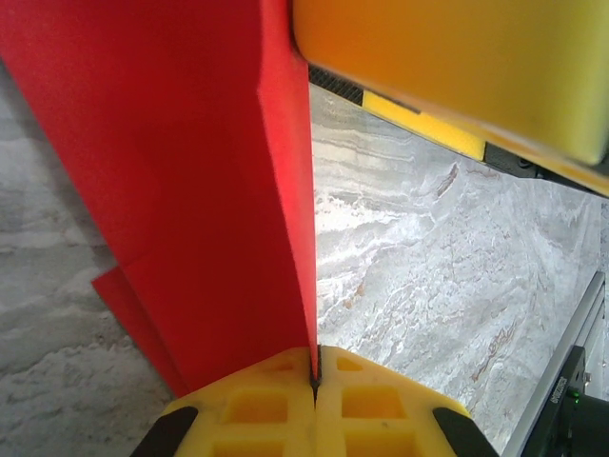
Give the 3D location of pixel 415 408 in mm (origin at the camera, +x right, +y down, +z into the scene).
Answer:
(18, 30, 62)

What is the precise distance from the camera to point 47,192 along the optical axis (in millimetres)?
64

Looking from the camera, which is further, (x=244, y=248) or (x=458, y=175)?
(x=458, y=175)

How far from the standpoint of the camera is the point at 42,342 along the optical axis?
0.212 ft

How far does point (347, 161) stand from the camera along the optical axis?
121mm

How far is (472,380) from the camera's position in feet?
0.679

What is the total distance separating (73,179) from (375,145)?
0.313 feet

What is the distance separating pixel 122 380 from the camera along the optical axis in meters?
0.074

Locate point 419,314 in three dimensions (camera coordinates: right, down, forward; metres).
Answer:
(0.047, 0.037, 0.160)

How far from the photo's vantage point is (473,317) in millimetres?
203

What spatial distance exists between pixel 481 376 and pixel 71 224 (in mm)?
226

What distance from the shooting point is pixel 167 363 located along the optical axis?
79mm

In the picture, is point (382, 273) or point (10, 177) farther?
point (382, 273)

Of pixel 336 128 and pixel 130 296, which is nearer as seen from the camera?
pixel 130 296

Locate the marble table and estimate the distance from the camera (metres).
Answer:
(428, 257), 0.164 metres

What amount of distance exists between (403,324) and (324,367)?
82 millimetres

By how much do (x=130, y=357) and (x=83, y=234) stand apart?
0.027 m

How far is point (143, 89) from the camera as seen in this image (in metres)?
0.063
